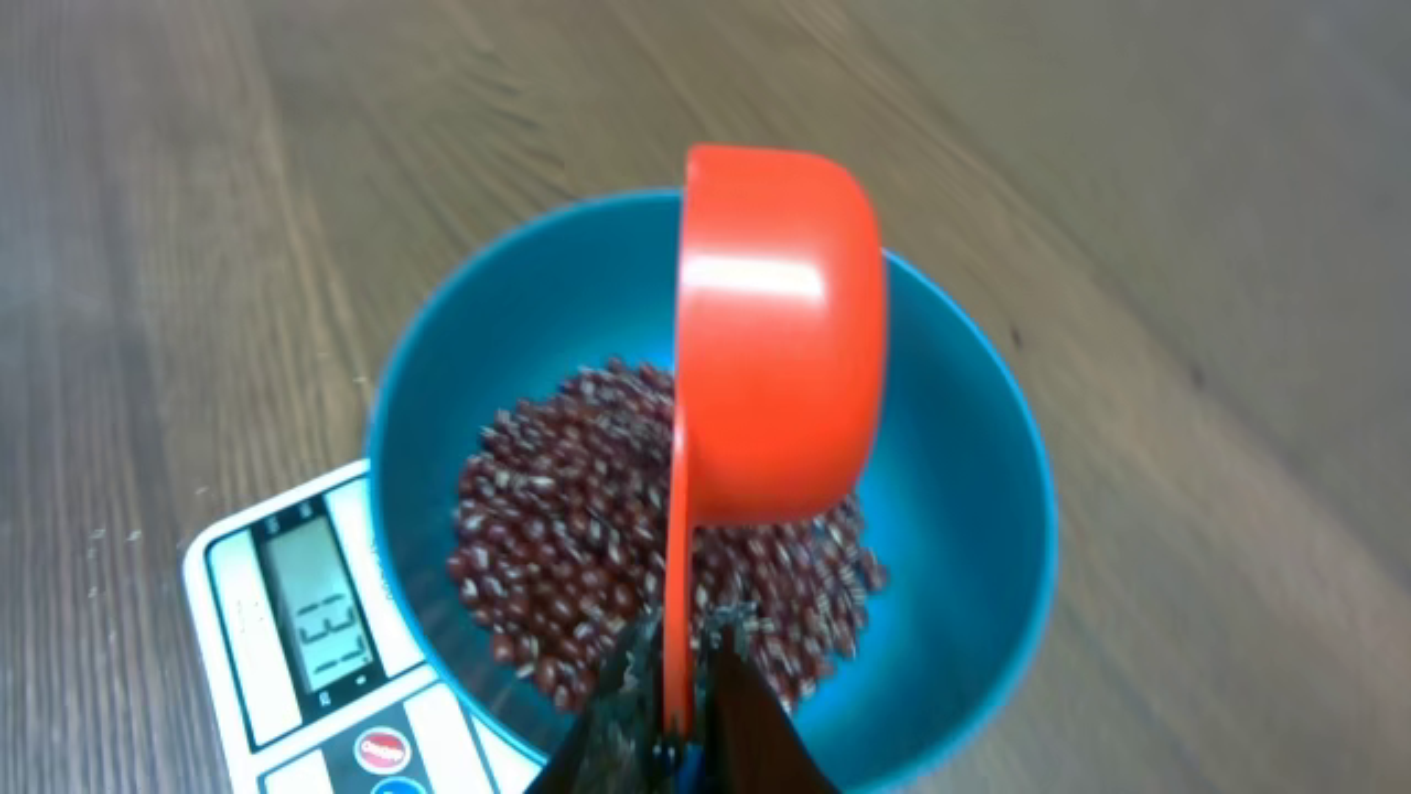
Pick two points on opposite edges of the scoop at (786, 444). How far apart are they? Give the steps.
Real size: about 2.8 cm
Edges: (675, 439), (869, 448)
Apparent size = sqrt((869 - 675)^2 + (448 - 439)^2) = 194 px
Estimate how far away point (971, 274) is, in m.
0.375
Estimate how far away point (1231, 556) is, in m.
0.303
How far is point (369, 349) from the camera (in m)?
0.289
